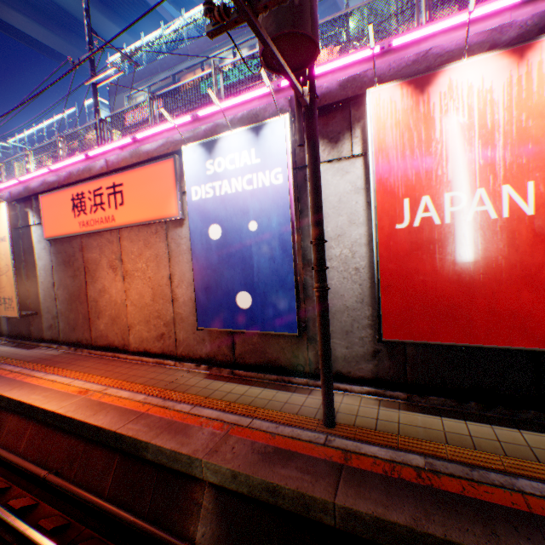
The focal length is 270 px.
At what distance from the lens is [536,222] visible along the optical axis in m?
3.87

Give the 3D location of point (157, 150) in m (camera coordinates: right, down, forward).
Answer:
(-3.15, -3.33, 7.43)

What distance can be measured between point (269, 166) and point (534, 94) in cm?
411

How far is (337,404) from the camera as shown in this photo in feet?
17.4

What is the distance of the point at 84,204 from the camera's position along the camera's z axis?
905 centimetres

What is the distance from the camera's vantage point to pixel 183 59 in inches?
797

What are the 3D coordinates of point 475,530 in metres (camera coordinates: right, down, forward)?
(2.10, 2.67, 2.82)

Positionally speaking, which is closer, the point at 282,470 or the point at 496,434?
the point at 282,470

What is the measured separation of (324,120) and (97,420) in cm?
755

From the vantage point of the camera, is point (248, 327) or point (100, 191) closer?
point (248, 327)

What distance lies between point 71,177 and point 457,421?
481 inches

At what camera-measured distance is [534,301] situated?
3.95m

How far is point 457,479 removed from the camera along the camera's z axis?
345cm

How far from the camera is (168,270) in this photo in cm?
786

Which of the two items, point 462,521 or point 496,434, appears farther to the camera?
point 496,434

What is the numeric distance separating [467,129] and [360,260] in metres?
2.67

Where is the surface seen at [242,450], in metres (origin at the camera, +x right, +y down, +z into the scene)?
(-0.47, 2.76, 4.22)

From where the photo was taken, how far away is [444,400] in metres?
5.00

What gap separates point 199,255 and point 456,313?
17.3ft

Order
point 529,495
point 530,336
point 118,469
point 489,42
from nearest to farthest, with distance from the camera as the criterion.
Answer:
point 529,495
point 530,336
point 489,42
point 118,469

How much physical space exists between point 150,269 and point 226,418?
16.5 feet

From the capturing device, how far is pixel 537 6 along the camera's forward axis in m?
4.41

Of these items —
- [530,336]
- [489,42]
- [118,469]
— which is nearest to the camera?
[530,336]
